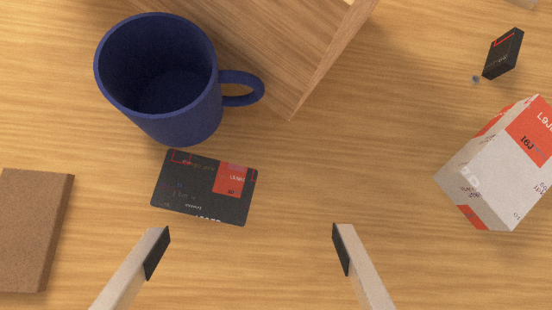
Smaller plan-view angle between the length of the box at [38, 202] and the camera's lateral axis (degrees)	85
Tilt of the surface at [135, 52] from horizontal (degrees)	90
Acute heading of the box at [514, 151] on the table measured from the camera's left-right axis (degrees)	39
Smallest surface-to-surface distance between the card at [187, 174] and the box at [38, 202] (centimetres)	7
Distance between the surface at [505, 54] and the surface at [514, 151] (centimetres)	11
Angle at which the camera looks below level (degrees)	76
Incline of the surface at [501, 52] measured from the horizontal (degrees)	90
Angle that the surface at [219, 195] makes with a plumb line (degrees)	90
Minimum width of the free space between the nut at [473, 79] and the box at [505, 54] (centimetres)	1
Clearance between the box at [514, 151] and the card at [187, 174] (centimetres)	18
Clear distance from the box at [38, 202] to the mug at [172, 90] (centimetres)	7
